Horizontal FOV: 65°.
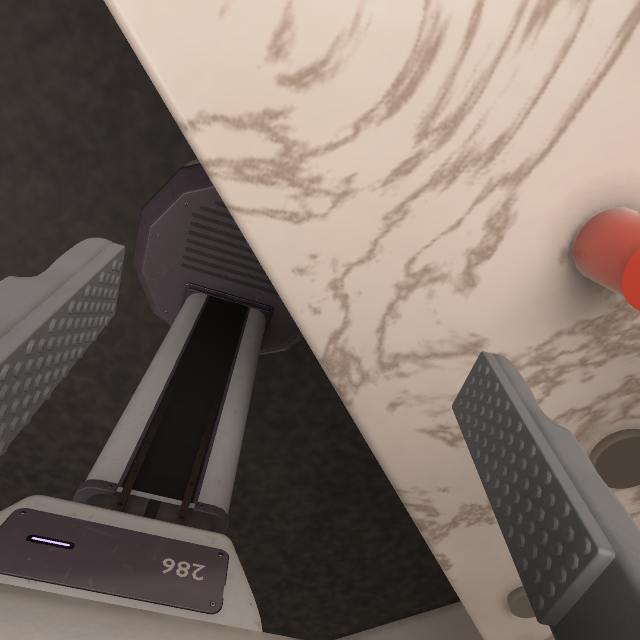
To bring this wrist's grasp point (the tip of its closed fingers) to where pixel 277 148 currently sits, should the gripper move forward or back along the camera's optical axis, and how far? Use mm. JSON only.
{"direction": "forward", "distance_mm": 342}

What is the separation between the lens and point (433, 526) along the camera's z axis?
28.64 inches

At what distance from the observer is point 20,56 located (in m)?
1.247

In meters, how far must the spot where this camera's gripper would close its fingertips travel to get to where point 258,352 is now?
0.988

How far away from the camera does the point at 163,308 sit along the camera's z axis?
1284mm

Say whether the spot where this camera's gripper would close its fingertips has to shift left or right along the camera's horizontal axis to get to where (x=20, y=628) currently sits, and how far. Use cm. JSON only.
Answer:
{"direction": "left", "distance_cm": 1.8}

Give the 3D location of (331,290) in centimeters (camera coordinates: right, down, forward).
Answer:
(1.3, -3.3, 55.7)

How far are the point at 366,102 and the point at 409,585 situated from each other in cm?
220.4

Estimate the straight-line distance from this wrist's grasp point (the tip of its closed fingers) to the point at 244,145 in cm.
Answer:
38.9

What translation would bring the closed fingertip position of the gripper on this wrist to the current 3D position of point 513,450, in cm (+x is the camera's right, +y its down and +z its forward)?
(5.2, 2.7, -2.6)

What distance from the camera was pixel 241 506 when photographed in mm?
1953

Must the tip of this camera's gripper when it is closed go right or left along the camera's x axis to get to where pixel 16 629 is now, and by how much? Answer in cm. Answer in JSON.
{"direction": "left", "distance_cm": 1.8}

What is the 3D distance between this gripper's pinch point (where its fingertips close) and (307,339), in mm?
445

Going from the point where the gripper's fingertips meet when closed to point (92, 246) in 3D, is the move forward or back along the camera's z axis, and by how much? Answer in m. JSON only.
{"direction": "back", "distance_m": 0.021}

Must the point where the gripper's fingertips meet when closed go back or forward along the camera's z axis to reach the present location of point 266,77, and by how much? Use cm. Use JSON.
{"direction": "forward", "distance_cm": 31.4}

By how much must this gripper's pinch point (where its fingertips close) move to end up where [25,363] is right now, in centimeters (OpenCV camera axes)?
(-4.8, 0.4, -5.6)

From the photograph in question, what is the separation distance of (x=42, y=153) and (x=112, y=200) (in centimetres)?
20.8

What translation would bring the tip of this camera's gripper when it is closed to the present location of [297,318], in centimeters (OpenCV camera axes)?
(-2.1, -0.6, 42.9)

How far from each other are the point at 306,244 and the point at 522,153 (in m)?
0.233

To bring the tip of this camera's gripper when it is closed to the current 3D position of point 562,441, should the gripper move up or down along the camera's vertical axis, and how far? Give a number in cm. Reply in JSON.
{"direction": "down", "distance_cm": 2.4}
